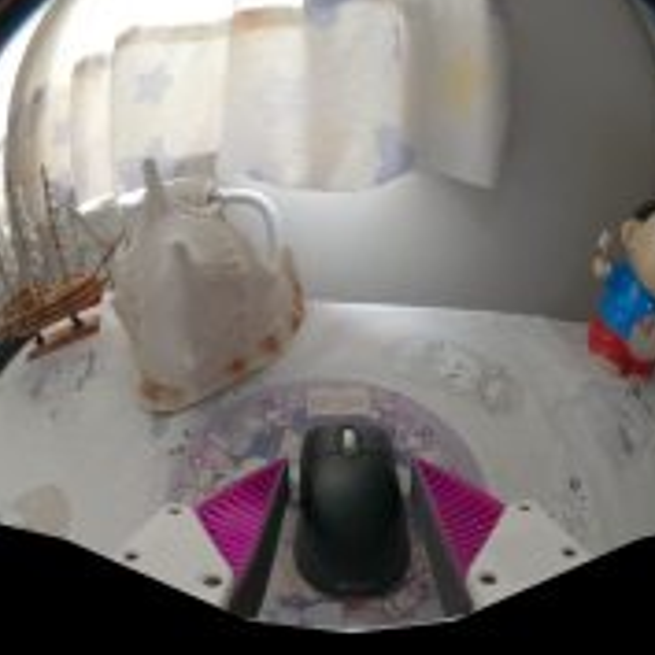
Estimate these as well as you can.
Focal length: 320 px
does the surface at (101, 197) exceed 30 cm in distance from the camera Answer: yes
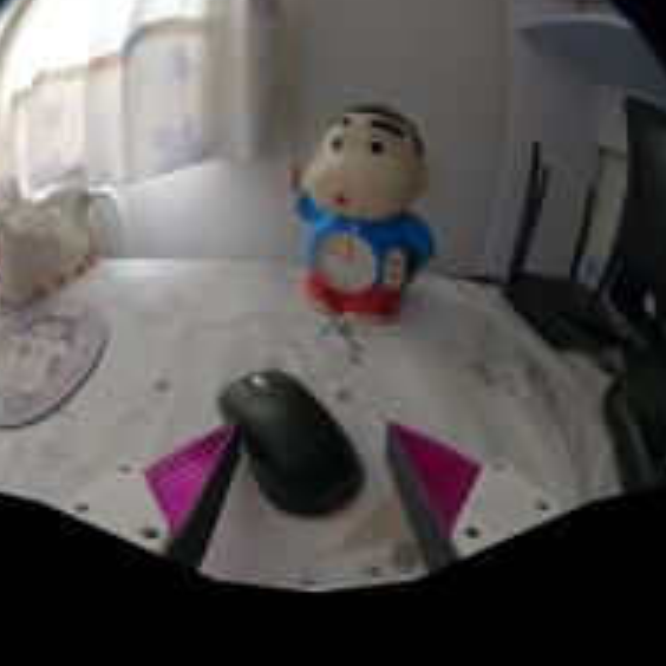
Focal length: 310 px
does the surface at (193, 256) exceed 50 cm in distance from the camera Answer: yes
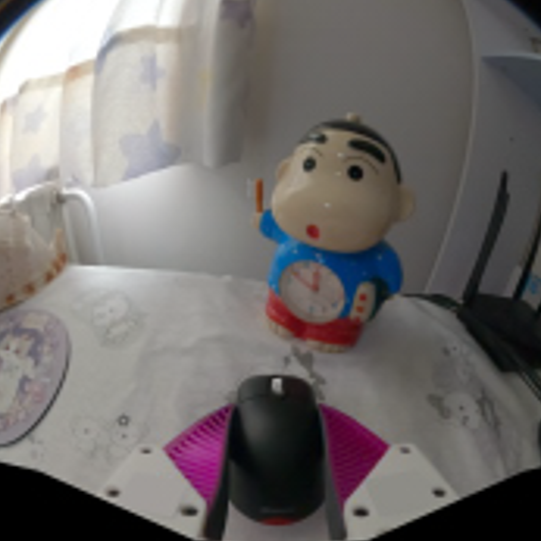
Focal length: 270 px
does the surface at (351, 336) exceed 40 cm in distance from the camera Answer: no
